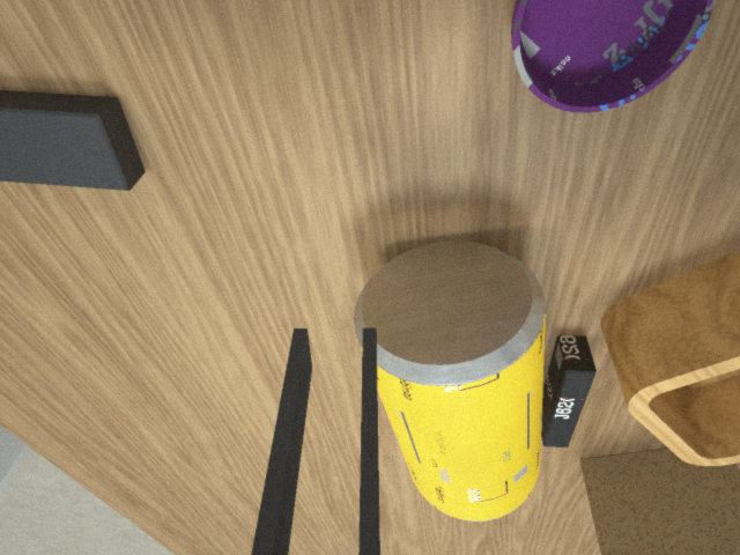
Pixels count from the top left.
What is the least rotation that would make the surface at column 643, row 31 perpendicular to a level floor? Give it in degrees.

90

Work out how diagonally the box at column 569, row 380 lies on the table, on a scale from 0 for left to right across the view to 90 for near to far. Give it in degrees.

83

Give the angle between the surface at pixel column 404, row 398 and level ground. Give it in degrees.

28

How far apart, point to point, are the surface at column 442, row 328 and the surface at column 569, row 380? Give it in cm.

9.2

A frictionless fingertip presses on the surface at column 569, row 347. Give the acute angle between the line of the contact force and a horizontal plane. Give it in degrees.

0

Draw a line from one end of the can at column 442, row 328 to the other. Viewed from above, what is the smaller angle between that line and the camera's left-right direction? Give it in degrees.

77

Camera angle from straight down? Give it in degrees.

45

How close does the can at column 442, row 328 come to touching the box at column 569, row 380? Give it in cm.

0.8

